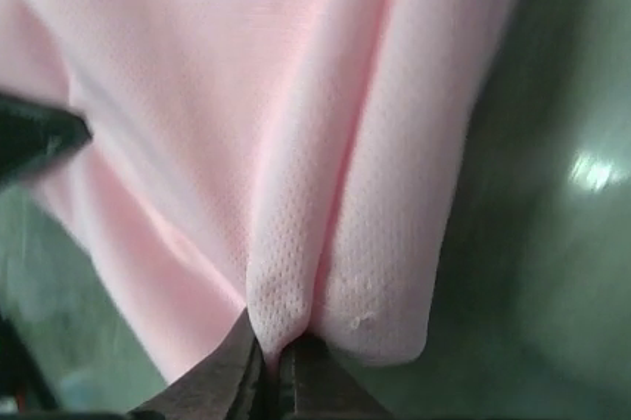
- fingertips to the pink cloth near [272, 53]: 6 centimeters
